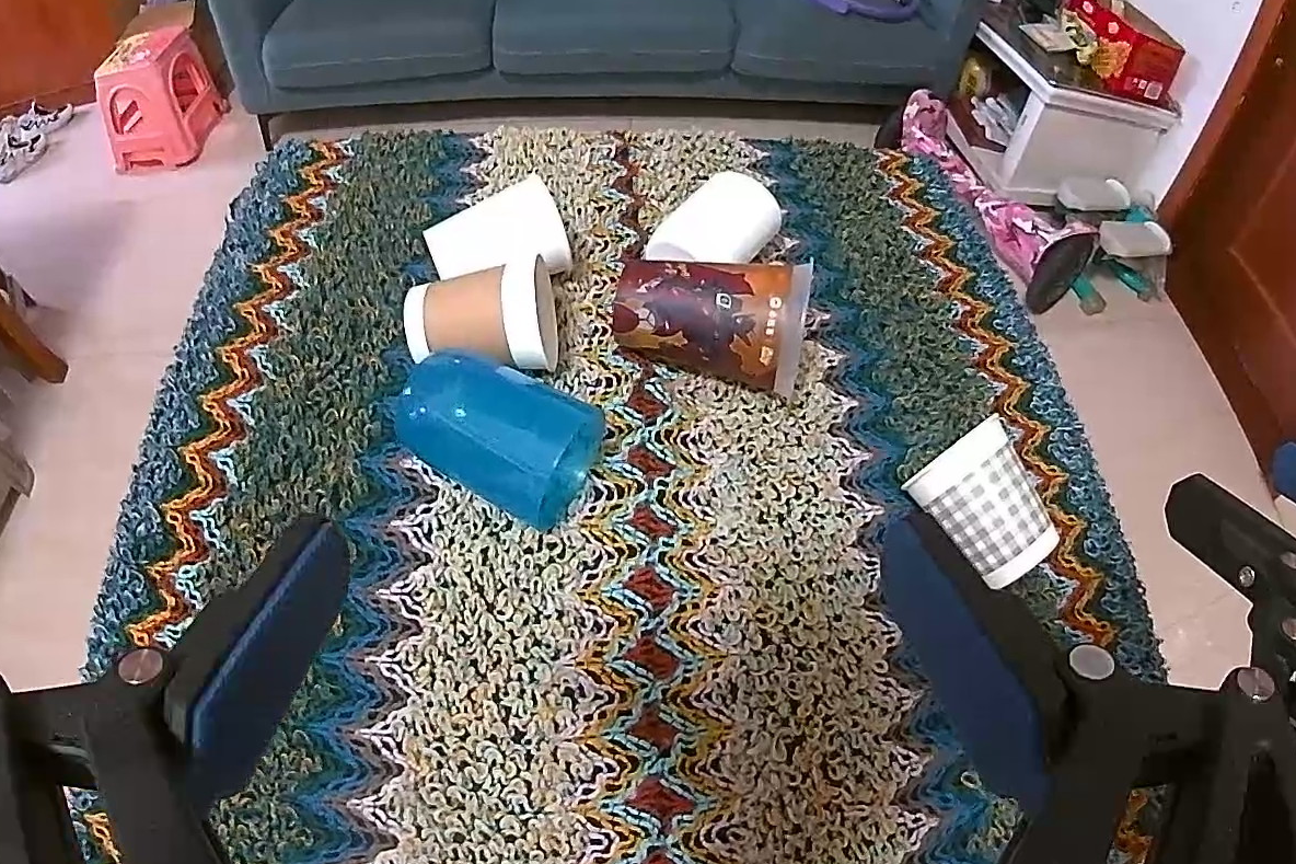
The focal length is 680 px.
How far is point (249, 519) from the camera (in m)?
0.340
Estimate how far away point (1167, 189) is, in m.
1.444
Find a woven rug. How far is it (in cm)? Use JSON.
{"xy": [639, 759], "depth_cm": 27.6}
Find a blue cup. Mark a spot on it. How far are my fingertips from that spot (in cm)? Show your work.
Where the fingertips would meet: pixel (608, 508), depth: about 13.1 cm
Blue cup: pixel (494, 428), depth: about 33.0 cm
Forward = object depth - fingertip depth = 33.0 - 13.1 = 19.9 cm
Right of the fingertips: about -5.7 cm
Down from the fingertips: about 1.3 cm
Total distance = sqrt(forward^2 + right^2 + down^2) = sqrt(19.9^2 + (-5.7)^2 + 1.3^2) = 20.7 cm
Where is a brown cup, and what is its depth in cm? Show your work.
Position in the image: (718, 319)
Edges: (613, 306), (803, 330)
Size in pixels = sqrt((803 - 613)^2 + (330 - 306)^2) = 192 px
Real size: about 11.2 cm
Depth = focal length * real size / size in pixels = 680 * 11.2 / 192 = 39.7 cm
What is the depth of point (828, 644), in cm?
31.7
